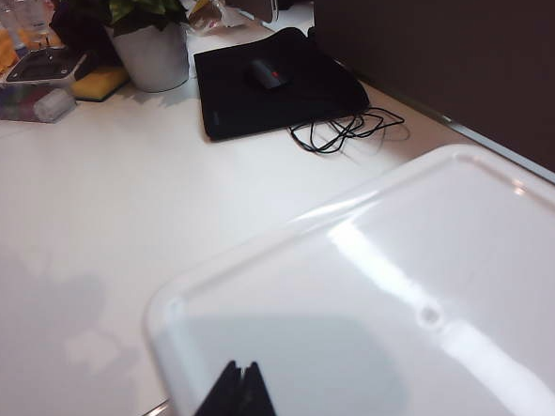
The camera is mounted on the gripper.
Checking the surface at (x=115, y=372) against the black mat near (x=279, y=79), the one with less depth is the surface at (x=115, y=372).
The depth of the plant pot near (x=151, y=51) is 81.2 centimeters.
The camera's distance to the surface at (x=284, y=9) comes out to 116.6 centimeters.
The surface at (x=125, y=56) appears at a camera distance of 83.5 centimeters.
Relative to the camera, the surface at (x=22, y=103) sits at a depth of 83.4 centimeters.
Behind the surface at (x=157, y=407), at a greater camera distance, sits the surface at (x=423, y=154), by 23.5 centimeters.
In the real scene, the black mat near (x=279, y=79) and the plant pot near (x=151, y=51) are separated by 25.0 centimeters, point to point.
From the lens, the surface at (x=308, y=40) is about 91.8 centimeters away.
